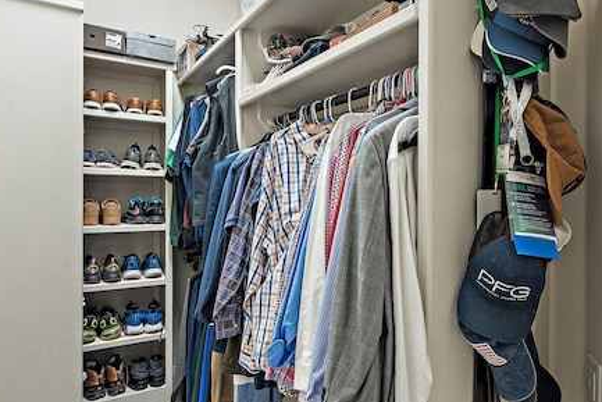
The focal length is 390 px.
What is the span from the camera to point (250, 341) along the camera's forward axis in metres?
1.27

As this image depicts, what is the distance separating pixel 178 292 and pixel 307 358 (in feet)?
6.77

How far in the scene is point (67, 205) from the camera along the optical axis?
1745 millimetres

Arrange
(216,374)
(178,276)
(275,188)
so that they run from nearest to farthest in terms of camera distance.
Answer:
1. (275,188)
2. (216,374)
3. (178,276)

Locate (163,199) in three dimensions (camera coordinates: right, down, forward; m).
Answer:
(-0.90, -0.01, 2.70)

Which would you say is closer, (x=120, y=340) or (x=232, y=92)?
(x=232, y=92)

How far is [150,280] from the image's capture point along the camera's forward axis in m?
2.48

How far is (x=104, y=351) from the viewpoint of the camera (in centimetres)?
260

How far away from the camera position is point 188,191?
2.35 meters

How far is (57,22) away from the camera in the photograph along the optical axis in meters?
1.73

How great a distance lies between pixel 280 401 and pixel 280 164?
0.92m

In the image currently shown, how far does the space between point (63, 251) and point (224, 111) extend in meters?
0.94

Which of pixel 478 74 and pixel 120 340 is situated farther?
pixel 120 340

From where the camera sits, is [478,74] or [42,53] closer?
[478,74]

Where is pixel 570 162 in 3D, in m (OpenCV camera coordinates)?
(0.55, -0.08, 0.74)

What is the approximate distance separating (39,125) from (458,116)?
5.46 ft

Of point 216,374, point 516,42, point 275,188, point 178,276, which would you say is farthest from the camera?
point 178,276

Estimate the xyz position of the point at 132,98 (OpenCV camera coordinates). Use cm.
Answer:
(-105, -66, 259)

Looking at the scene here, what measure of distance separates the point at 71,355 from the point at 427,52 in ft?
5.90

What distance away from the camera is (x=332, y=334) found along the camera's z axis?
0.83m

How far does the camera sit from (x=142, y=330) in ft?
8.10

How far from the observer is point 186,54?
2.46 meters

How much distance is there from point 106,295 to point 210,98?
57.4 inches
